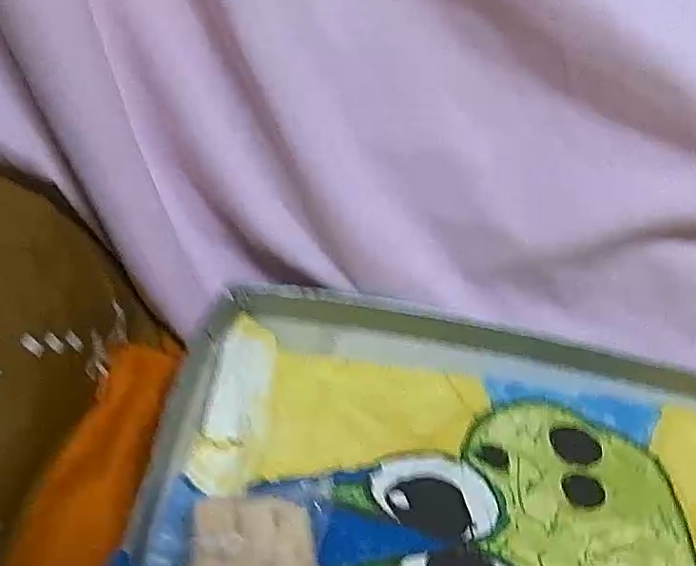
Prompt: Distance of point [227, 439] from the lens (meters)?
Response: 0.260 m

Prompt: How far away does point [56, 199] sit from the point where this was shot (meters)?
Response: 0.274 m

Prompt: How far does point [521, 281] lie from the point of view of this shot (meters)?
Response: 0.310 m

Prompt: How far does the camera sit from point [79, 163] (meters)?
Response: 0.265 m

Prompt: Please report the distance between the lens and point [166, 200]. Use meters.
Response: 0.291 m

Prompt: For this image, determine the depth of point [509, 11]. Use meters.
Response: 0.280 m

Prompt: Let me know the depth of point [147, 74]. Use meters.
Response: 0.278 m

